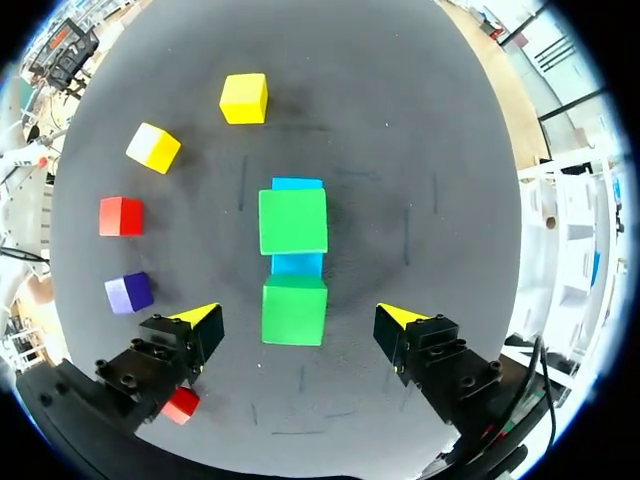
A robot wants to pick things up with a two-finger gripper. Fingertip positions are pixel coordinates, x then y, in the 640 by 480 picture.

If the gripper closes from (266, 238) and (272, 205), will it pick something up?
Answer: No

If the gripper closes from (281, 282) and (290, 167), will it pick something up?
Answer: Yes

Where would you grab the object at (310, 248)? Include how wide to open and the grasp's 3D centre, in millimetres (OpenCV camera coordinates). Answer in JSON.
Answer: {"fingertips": [[249, 225], [337, 223]], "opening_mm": 52, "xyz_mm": [-7, -5, 124]}

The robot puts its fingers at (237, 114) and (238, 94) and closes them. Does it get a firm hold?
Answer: No

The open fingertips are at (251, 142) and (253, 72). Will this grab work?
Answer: Yes

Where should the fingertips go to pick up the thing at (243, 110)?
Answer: [[217, 106], [279, 103]]

